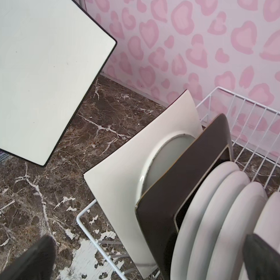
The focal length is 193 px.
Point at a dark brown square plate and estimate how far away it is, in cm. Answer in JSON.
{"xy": [183, 183], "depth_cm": 22.7}
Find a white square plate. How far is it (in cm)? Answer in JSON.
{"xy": [121, 177], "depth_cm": 23.2}
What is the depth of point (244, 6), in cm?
40.4
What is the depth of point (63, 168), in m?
0.48
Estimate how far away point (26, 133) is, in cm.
26.9
